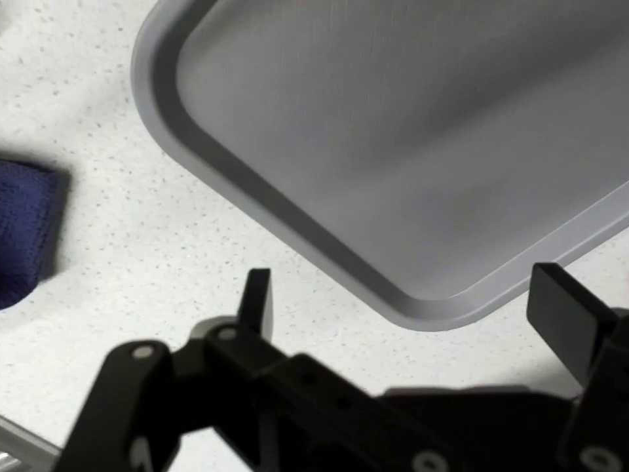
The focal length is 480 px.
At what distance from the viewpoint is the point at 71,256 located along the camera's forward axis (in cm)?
32.7

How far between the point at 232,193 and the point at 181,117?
5.2 cm

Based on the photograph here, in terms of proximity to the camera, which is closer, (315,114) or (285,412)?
(285,412)

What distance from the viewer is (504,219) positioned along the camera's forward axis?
0.333 metres

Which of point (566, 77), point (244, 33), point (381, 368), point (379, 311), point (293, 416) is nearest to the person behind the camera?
point (293, 416)

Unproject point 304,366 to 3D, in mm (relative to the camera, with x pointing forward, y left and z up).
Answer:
(94, 2, -26)

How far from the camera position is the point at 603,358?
0.311 feet

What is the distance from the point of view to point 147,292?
350 mm

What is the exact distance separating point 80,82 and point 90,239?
10.8 cm

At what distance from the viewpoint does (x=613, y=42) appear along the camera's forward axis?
26.6 centimetres

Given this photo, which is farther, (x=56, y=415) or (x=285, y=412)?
(x=56, y=415)

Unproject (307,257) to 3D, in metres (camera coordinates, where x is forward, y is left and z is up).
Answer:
(0.322, 0.005, -0.014)

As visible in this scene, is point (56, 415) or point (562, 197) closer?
point (562, 197)

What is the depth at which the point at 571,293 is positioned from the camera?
0.442 feet

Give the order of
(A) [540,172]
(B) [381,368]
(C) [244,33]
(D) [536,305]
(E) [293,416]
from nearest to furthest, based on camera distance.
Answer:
(E) [293,416]
(D) [536,305]
(C) [244,33]
(A) [540,172]
(B) [381,368]

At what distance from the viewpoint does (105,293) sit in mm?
348

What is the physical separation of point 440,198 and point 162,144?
0.589ft

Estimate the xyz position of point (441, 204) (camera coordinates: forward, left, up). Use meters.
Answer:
(0.322, -0.086, 0.021)

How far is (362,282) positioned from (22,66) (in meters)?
0.243

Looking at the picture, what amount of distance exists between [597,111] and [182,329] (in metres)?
0.325

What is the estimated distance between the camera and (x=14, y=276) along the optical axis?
30.7cm

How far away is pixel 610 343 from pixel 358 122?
205 millimetres

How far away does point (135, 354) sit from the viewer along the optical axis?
0.105 meters
